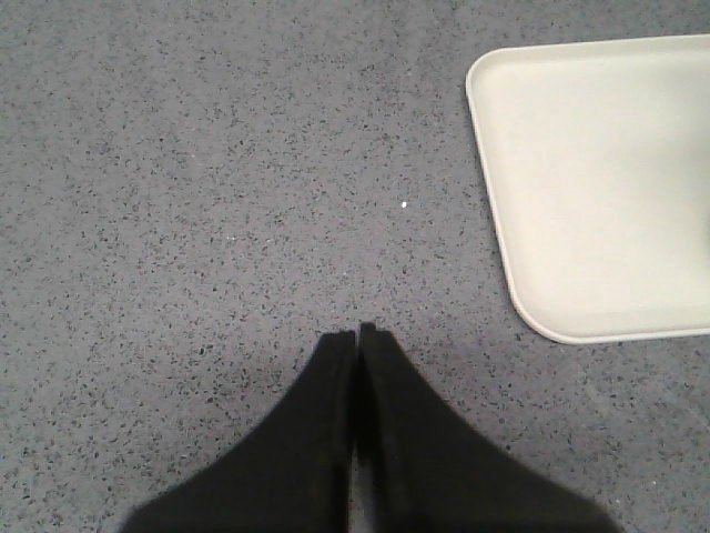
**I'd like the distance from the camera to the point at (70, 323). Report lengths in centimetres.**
That's 32.4 centimetres.

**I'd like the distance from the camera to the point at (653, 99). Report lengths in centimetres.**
That's 39.1 centimetres.

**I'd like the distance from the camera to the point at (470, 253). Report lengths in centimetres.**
That's 34.0 centimetres.

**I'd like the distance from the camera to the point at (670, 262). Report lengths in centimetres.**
That's 33.3 centimetres.

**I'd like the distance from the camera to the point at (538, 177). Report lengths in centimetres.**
That's 36.4 centimetres.

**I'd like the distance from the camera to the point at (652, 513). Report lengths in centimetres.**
That's 27.4 centimetres.

